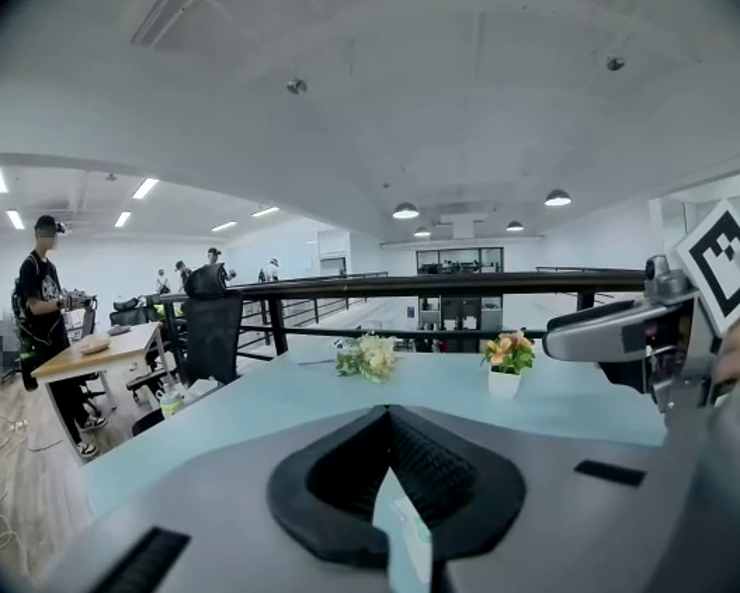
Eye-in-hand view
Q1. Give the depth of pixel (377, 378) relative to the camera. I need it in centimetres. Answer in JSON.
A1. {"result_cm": 52.0}

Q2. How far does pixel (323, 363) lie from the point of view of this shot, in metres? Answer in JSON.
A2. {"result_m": 0.670}

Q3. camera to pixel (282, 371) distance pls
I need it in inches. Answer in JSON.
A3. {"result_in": 24.4}

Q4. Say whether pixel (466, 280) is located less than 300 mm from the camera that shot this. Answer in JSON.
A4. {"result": false}

